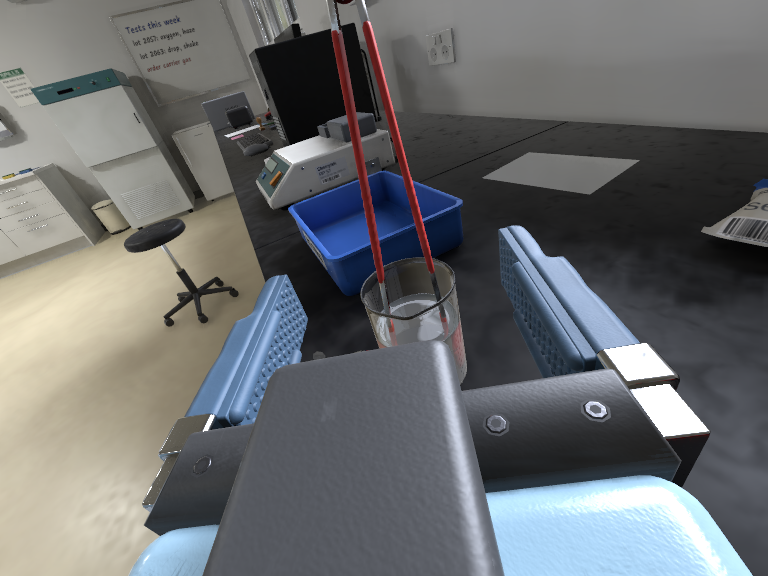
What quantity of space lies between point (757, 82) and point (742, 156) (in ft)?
0.448

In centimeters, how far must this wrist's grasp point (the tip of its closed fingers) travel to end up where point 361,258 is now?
24.7

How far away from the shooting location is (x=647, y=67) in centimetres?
62.0

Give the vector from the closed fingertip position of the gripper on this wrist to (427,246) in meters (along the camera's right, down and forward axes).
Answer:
(0.023, -0.022, 0.066)

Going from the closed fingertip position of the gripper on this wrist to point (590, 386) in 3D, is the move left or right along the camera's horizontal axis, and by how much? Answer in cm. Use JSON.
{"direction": "right", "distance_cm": 3.5}

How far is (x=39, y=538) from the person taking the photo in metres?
1.197

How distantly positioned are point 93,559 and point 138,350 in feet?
3.852

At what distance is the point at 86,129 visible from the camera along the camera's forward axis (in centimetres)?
348.6

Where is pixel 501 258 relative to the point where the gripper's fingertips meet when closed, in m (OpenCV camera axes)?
(0.045, -0.008, -0.012)

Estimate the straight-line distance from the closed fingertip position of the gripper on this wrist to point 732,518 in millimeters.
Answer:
217

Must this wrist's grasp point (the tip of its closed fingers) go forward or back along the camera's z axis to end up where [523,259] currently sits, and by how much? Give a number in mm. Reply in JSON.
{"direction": "back", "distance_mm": 36}

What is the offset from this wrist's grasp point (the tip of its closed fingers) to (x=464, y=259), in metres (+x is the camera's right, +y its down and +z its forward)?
(0.097, -0.031, 0.274)

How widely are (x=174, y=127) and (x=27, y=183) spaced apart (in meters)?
1.634

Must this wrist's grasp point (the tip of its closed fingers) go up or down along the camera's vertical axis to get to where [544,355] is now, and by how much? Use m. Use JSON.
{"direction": "down", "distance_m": 0.027}

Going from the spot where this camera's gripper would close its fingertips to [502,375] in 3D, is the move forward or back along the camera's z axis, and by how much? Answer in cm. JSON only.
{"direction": "forward", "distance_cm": 12.3}

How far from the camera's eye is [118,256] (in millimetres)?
3554

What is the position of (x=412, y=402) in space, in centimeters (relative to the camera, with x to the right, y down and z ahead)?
(0.4, 1.6, 4.7)

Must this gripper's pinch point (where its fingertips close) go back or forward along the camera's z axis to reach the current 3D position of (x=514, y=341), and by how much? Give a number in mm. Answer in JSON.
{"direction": "forward", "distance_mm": 148}

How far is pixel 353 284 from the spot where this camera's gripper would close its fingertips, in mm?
258

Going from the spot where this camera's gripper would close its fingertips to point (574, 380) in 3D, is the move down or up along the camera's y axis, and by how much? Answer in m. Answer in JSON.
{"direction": "down", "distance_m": 0.023}
